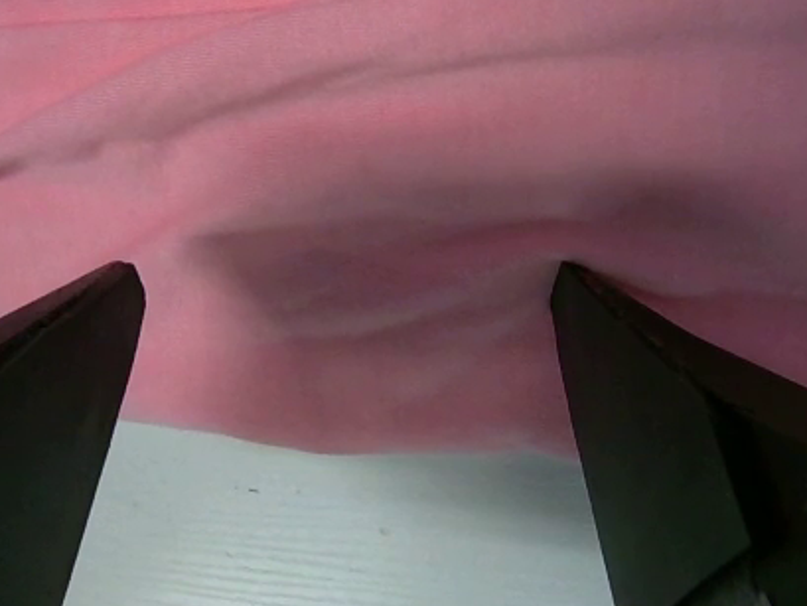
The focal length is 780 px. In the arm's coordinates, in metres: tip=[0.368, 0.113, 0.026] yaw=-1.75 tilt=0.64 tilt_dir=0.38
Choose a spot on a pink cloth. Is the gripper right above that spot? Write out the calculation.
Pink cloth: pixel (342, 18)
Where the gripper would land: (366, 263)
Gap right in the image ≈ -0.004 m
Gap up in the image ≈ 0.049 m
Image right, in the arm's axes = (cos(yaw), sin(yaw)) = (cos(-1.75), sin(-1.75)) = (-0.178, -0.984)
Image up, in the arm's axes = (-sin(yaw), cos(yaw)) = (0.984, -0.178)
Move = gap right * image right + gap up * image up = -0.004 * (-0.178, -0.984) + 0.049 * (0.984, -0.178) = (0.049, -0.005) m
Goal = tip + move = (0.368, 0.113) + (0.049, -0.005) = (0.417, 0.108) m
Length of the move = sqrt(0.049^2 + (-0.005)^2) = 0.049 m
Lined up (within 0.02 m)? 0.049 >= 0.02, so no
